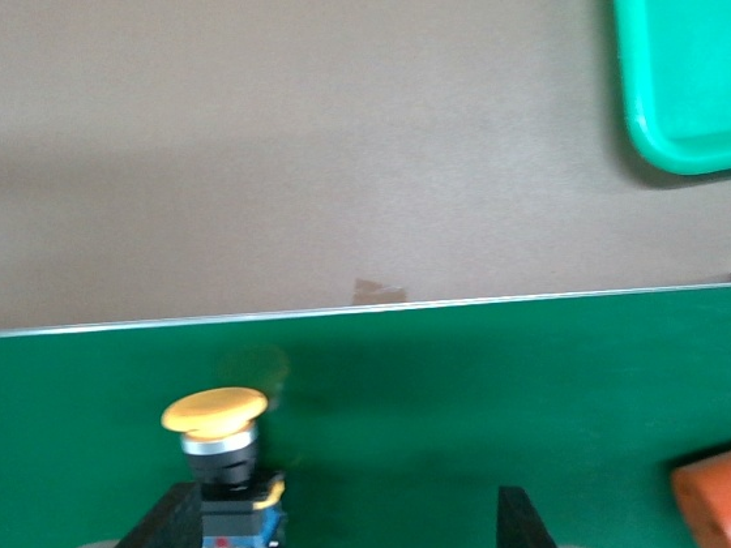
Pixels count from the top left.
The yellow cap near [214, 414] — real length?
41 millimeters

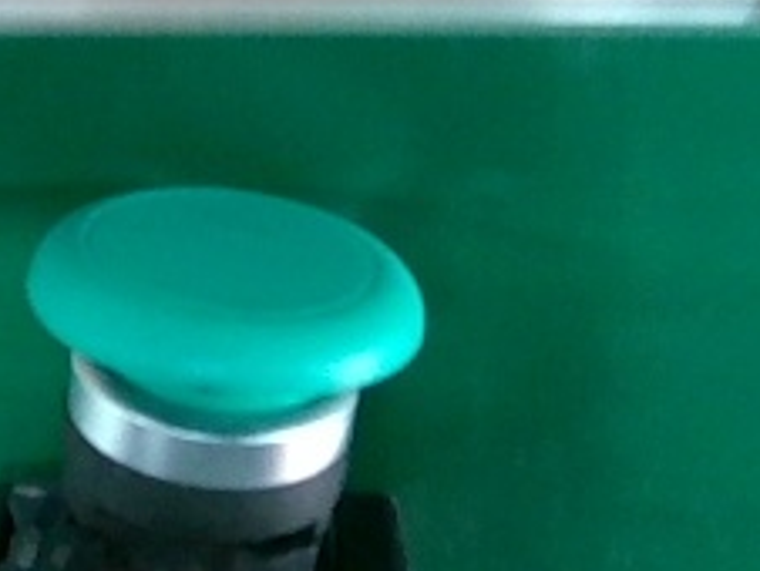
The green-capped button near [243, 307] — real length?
40 millimeters

